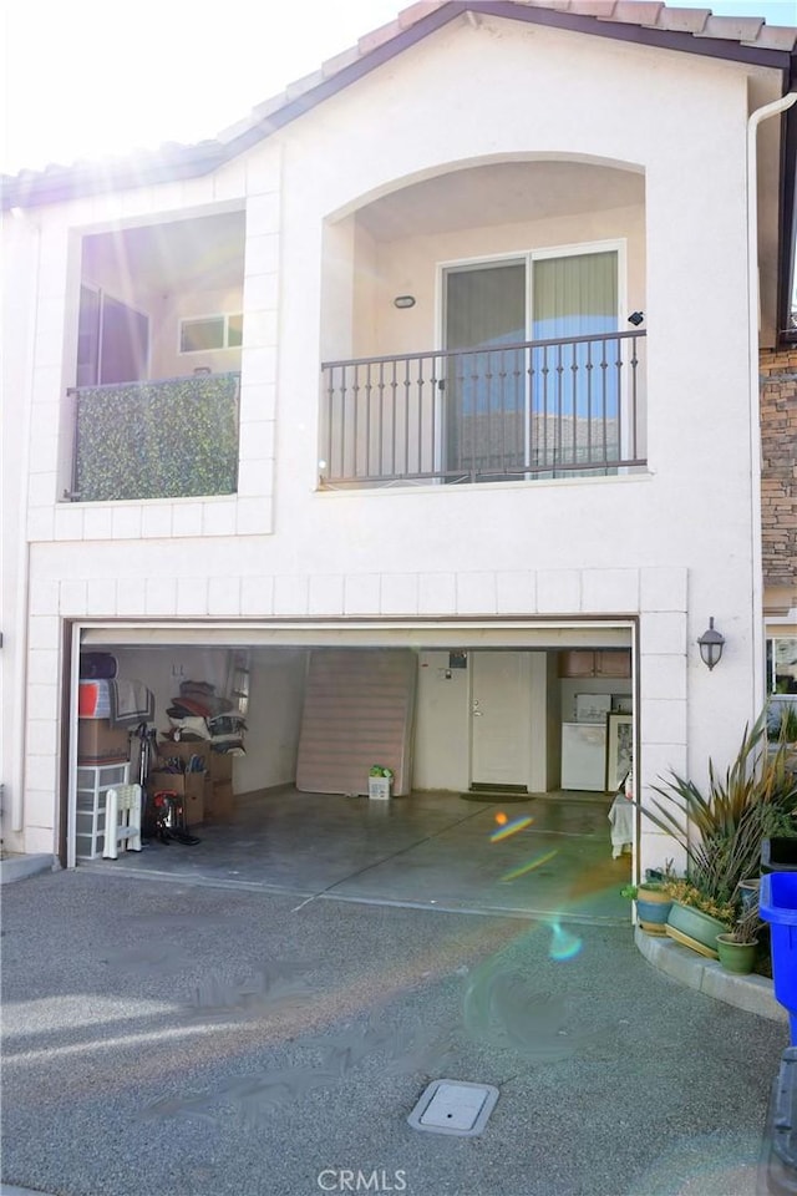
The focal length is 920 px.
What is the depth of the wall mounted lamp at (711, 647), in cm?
609.0
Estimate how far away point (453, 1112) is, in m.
3.895
